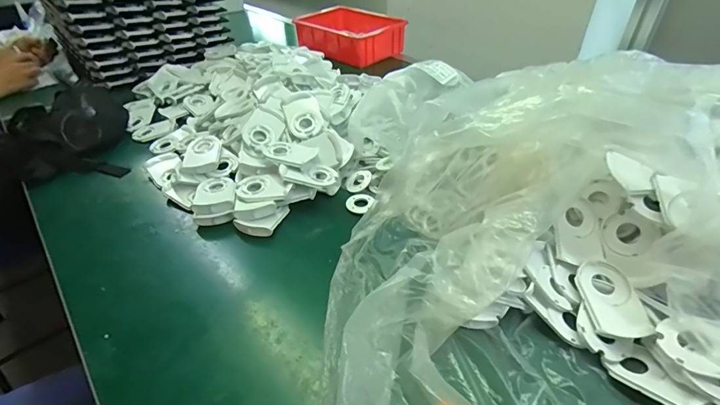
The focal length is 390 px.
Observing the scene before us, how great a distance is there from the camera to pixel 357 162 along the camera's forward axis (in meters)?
0.644

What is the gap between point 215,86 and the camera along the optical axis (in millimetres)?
883

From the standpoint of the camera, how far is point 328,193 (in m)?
0.606

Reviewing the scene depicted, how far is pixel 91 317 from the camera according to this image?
427 mm

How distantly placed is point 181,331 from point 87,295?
0.456 feet

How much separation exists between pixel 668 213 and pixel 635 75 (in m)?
0.195

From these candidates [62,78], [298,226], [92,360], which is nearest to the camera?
[92,360]

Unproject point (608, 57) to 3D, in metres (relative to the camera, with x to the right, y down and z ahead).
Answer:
(0.342, -0.199, 0.531)

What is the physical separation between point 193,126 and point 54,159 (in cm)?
23.6

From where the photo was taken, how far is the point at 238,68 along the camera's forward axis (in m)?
0.895

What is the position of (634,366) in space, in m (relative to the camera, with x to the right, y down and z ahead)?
(0.270, 0.161, 0.379)

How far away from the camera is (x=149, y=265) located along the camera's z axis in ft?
1.593

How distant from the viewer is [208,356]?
39.3 cm

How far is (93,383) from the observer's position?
0.368 metres

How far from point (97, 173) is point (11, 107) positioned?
39.8 cm

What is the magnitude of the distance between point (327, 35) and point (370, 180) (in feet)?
2.304

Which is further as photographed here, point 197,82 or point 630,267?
point 197,82

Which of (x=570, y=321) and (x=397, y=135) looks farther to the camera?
(x=397, y=135)

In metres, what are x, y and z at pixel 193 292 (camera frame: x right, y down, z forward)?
(-0.198, 0.107, 0.456)

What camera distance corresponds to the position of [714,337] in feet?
1.100

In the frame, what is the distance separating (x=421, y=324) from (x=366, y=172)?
0.291 m

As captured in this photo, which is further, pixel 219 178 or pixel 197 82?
pixel 197 82

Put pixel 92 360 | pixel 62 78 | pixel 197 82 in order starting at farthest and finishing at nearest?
pixel 62 78, pixel 197 82, pixel 92 360
